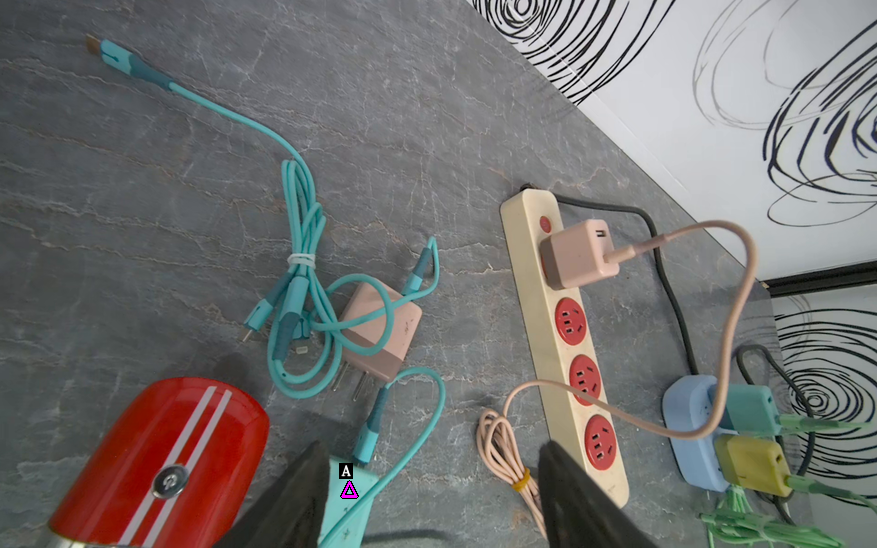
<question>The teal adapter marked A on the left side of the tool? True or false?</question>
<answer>True.</answer>
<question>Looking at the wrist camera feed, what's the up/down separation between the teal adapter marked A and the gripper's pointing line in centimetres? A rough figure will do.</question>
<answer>Down: 7 cm.</answer>
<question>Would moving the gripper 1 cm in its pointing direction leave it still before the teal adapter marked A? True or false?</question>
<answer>True.</answer>
